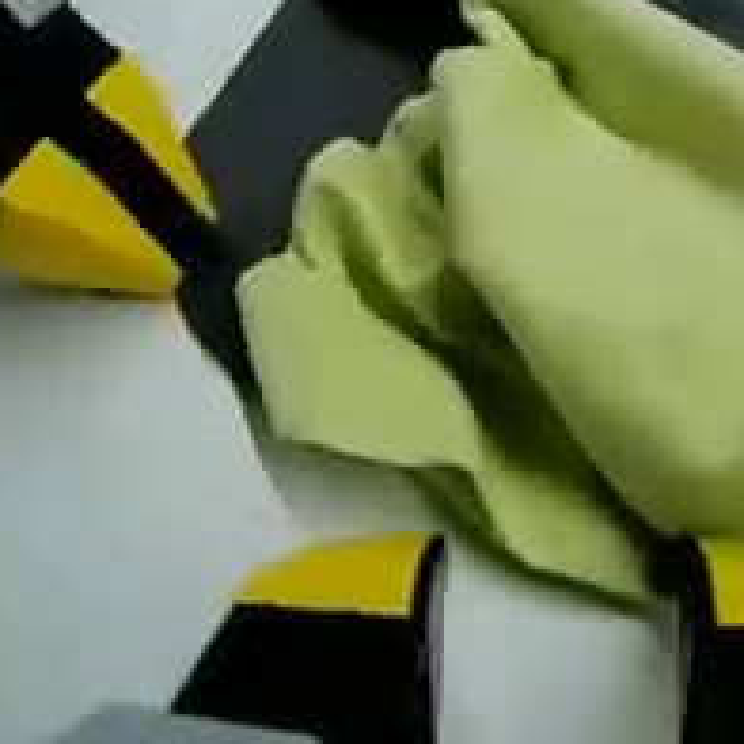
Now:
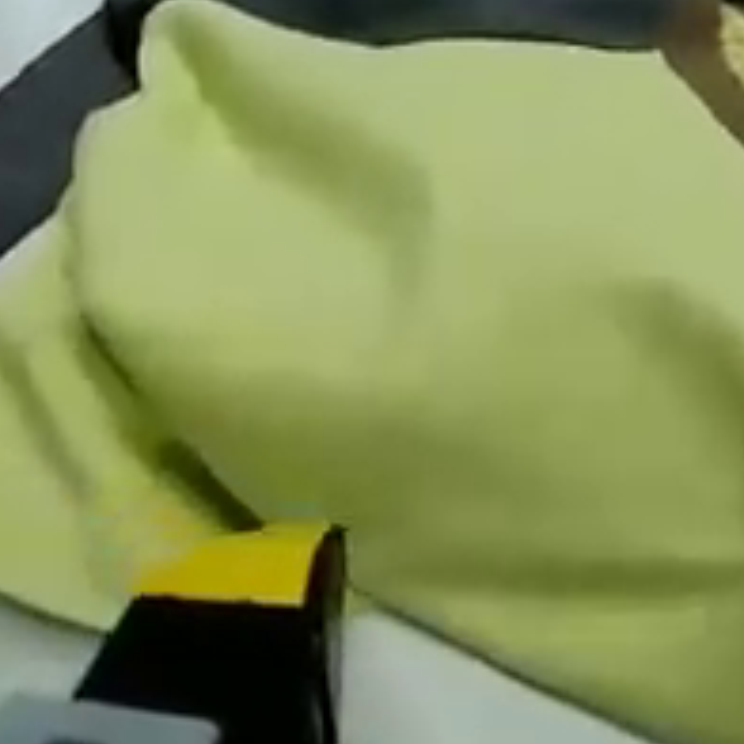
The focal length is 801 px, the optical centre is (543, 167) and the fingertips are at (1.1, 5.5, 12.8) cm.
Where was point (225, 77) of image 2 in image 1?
[576, 58]
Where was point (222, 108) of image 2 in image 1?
[569, 90]
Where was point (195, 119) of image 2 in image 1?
[548, 86]
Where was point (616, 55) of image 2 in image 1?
out of view
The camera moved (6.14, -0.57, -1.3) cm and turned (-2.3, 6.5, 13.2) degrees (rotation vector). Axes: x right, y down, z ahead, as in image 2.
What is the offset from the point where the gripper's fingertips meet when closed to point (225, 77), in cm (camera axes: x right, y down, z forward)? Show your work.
Same point in image 1: (576, 58)
Lens distortion: too large to triangulate
Estimated depth ≈ 19.5 cm
Right of the camera ≈ -8.2 cm
Down from the camera ≈ -2.3 cm
From the fingertips = (right, down, depth) - fingertips = (-8.2, -2.3, 19.5) - (1.1, 5.5, 12.8) = (-9.3, -7.8, 6.7) cm
Would closing now pinch that exact spot? no
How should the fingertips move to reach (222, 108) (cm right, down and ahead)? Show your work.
Same point in image 1: (569, 90)
Lens distortion: too large to triangulate
Estimated depth ≈ 19.2 cm
Right of the camera ≈ -8.2 cm
Down from the camera ≈ -1.5 cm
From the fingertips = (right, down, depth) - fingertips = (-8.2, -1.5, 19.2) - (1.1, 5.5, 12.8) = (-9.3, -7.0, 6.4) cm
Would closing now pinch that exact spot? no
